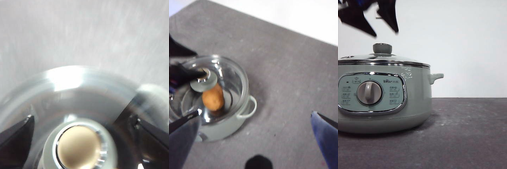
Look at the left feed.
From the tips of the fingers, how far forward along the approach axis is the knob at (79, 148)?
1.7 cm
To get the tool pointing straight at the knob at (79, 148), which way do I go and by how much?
Left: 0.2 cm and down: 3.9 cm
